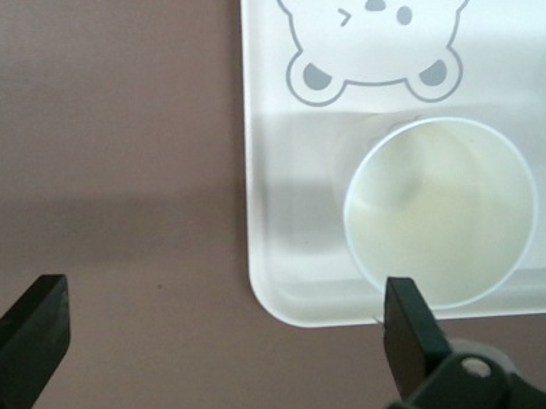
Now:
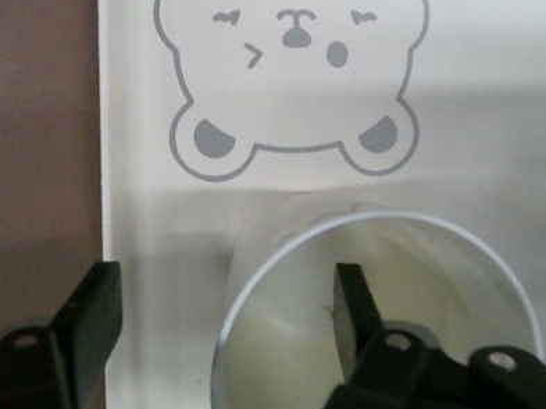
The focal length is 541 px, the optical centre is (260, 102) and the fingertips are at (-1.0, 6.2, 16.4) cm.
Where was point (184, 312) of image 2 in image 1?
[297, 196]
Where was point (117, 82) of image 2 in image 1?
[253, 39]
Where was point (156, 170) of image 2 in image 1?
[277, 99]
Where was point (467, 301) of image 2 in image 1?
[494, 187]
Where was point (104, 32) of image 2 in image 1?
[245, 5]
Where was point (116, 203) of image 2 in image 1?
[253, 122]
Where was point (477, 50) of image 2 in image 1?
[508, 10]
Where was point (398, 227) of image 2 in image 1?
[447, 136]
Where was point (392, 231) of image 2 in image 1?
[443, 140]
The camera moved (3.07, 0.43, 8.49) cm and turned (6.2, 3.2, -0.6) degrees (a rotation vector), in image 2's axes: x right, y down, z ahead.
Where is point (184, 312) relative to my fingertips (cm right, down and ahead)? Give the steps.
Match in image 1: (297, 196)
Lens distortion: small
Corrected for the turn = (297, 196) rotated by (-6.2, -3.2, 0.6) degrees = (266, 258)
Parallax in x = 266 - 184 = 82 px
Pixels from centre = 266 - 260 = 6 px
Depth = (focal length × move right - pixels from centre × move ahead) / parallax = (541 × 3.07 - 6 × 8.49) / 82 = (1660.87 - 50.94) / 82 = 1609.93 / 82 = 19.6 cm
Right of the camera = (x - centre x) × depth / focal length = (184 - 260) × 19.6 / 541 = -2.8 cm
Down from the camera = (y - centre y) × depth / focal length = (312 - 102) × 19.6 / 541 = 7.6 cm
From the fingertips = (right, down, depth) - fingertips = (-2.8, 7.6, 19.6) - (-1.0, 6.2, 16.4) = (-1.8, 1.4, 3.2) cm
Between the fingers? no
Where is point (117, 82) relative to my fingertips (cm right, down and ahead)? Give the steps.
Match in image 1: (253, 39)
Lens distortion: small
Corrected for the turn = (253, 39) rotated by (-6.2, -3.2, 0.6) degrees = (223, 98)
Parallax in x = 223 - 117 = 106 px
Pixels from centre = 223 - 260 = -37 px
Depth = (focal length × move right - pixels from centre × move ahead) / parallax = (541 × 3.07 - (-37) × 8.49) / 106 = (1660.87 - (-314.13)) / 106 = 1975 / 106 = 18.6 cm
Right of the camera = (x - centre x) × depth / focal length = (117 - 260) × 18.6 / 541 = -4.9 cm
Down from the camera = (y - centre y) × depth / focal length = (82 - 102) × 18.6 / 541 = -0.7 cm
From the fingertips = (right, down, depth) - fingertips = (-4.9, -0.7, 18.6) - (-1.0, 6.2, 16.4) = (-3.9, -6.9, 2.2) cm
Between the fingers? no
